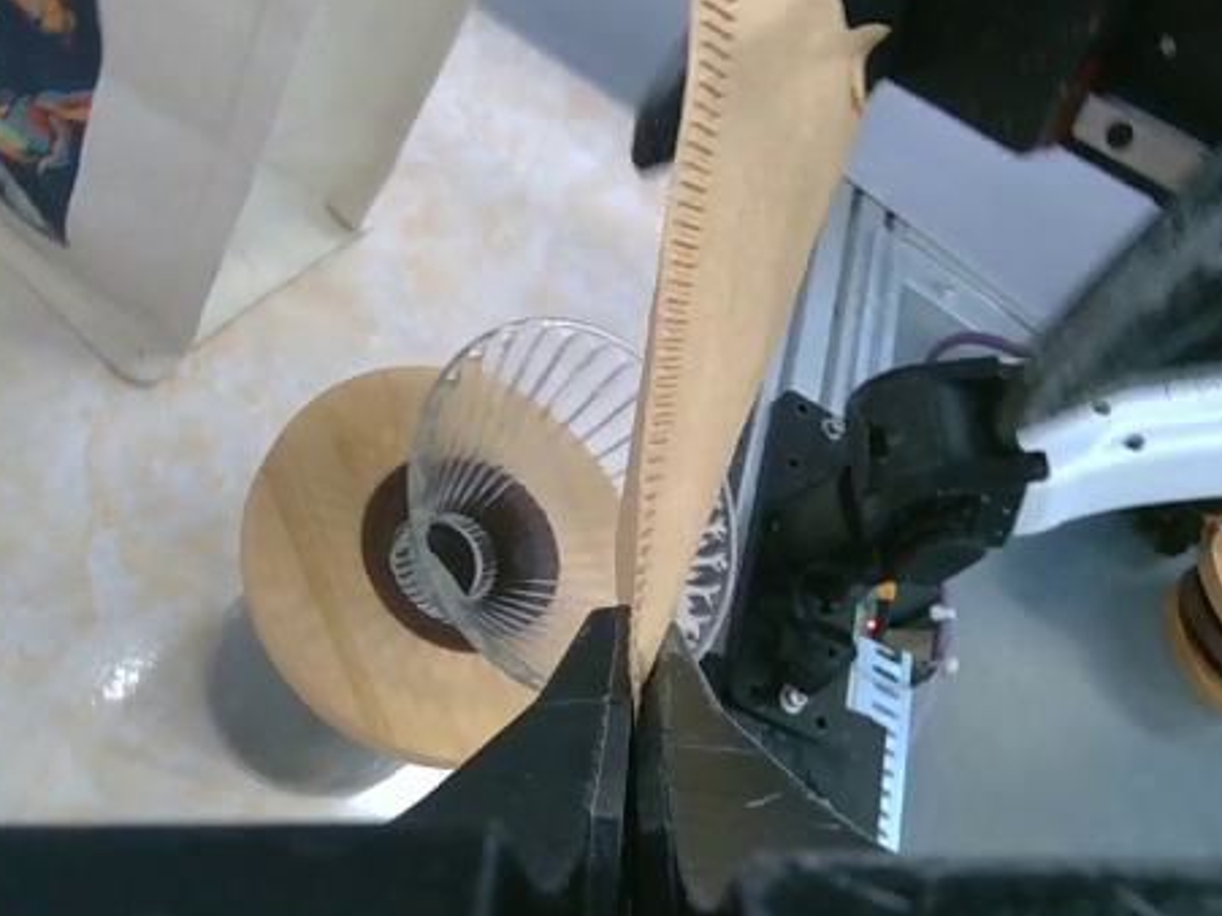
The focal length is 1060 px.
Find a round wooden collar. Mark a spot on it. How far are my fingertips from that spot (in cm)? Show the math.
Where the fingertips would meet: at (632, 648), depth ~ 14.9 cm
Round wooden collar: at (424, 700), depth ~ 28.0 cm
Forward = object depth - fingertip depth = 28.0 - 14.9 = 13.1 cm
Right of the fingertips ~ -5.4 cm
Down from the fingertips ~ 3.1 cm
Total distance = sqrt(forward**2 + right**2 + down**2) = sqrt(13.1**2 + (-5.4)**2 + 3.1**2) = 14.5 cm
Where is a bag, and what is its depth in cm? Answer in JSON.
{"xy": [158, 69], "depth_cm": 32.6}
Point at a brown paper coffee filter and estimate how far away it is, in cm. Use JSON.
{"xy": [778, 60], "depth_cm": 11.8}
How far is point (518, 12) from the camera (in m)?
0.641
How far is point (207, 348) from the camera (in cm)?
44.4
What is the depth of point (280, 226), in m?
0.471
